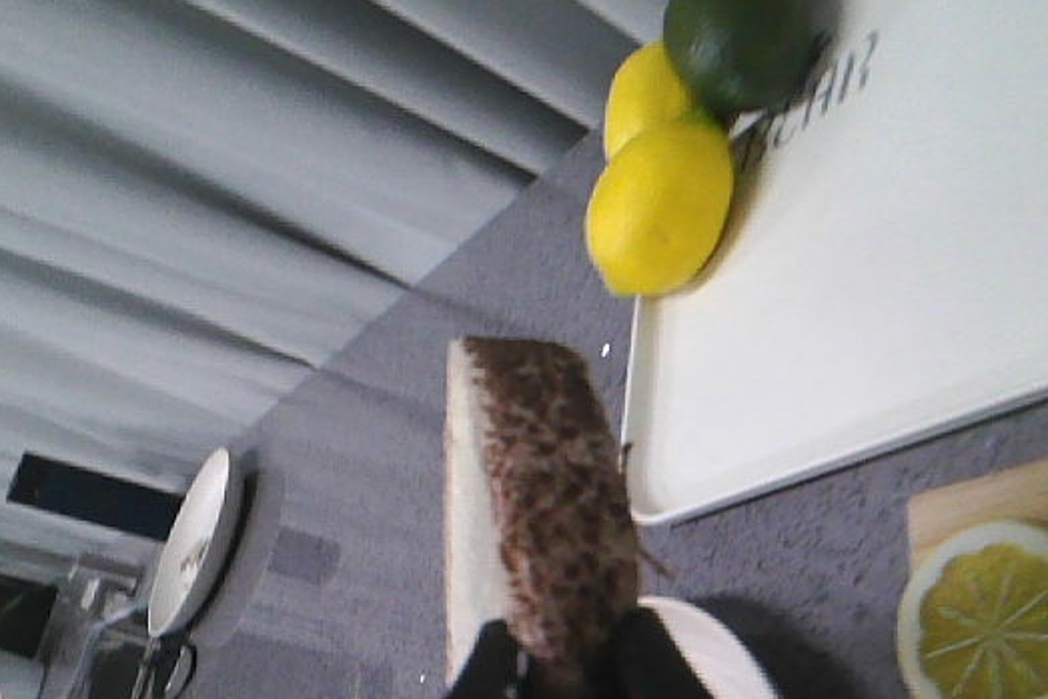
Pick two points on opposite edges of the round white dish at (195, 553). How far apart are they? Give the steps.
Actual size ≈ 20.2 cm
Edge pixels: (160, 635), (234, 459)
Size in pixels = √((234 − 160)² + (635 − 459)²) = 191 px
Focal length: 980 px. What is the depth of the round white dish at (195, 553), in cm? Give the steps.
Depth = focal length × actual size ÷ size in pixels = 980 × 20.2 ÷ 191 = 103.6 cm
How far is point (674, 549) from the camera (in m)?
0.415
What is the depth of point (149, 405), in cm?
118.5
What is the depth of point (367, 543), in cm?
72.3
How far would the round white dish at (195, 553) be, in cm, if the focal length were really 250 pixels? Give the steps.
Depth = focal length × actual size ÷ size in pixels = 250 × 20.2 ÷ 191 = 26.4 cm
